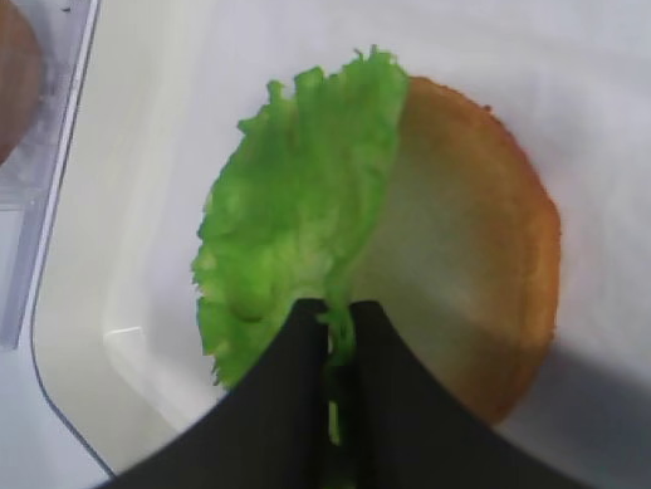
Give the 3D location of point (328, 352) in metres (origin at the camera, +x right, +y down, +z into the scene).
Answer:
(0.001, 0.018, 0.106)

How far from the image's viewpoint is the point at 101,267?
0.806 ft

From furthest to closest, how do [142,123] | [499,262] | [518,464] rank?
[142,123] → [499,262] → [518,464]

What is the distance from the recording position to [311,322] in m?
0.106

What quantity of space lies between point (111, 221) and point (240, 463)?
0.191m

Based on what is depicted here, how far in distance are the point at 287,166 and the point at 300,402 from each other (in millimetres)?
91

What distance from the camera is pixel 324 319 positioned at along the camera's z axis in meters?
0.109

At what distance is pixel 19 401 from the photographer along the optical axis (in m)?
0.310

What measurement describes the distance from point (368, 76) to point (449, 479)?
4.12 inches

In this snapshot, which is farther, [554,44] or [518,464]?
[554,44]

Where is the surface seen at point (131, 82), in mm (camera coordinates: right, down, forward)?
(-70, -58, 220)

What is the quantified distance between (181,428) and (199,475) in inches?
7.01

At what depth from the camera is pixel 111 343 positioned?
0.837ft

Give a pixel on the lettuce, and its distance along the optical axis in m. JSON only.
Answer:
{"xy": [295, 239], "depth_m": 0.162}

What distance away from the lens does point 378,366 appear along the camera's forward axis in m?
0.092

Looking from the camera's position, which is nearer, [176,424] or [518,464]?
[518,464]

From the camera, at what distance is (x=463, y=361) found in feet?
0.452

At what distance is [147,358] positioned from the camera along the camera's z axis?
24.1 cm
